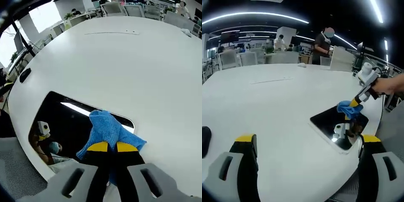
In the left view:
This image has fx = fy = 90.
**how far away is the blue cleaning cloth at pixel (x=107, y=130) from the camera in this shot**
~10.0 cm

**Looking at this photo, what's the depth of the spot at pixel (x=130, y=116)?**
~14.1 cm

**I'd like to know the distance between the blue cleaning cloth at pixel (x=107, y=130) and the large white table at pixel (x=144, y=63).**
~19.2 cm

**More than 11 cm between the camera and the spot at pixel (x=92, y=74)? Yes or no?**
yes

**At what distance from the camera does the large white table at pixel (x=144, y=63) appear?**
~19.3 cm

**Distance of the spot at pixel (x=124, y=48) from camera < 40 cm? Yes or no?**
yes

